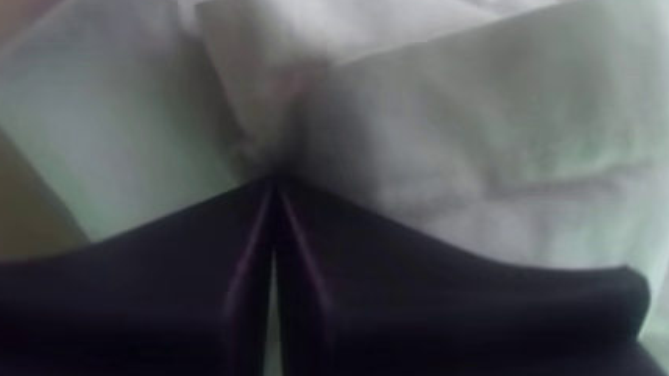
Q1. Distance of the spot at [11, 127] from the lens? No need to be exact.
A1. I'd say 15 centimeters.

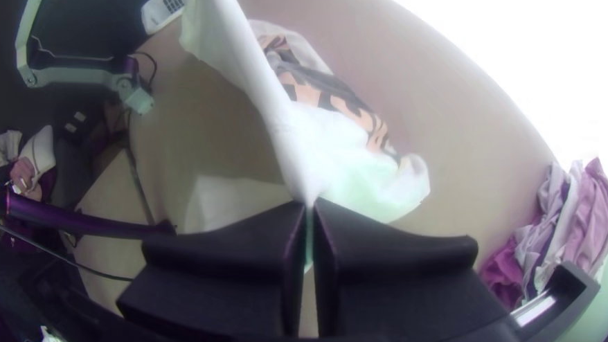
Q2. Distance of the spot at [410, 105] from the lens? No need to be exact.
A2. I'd say 39 centimeters.

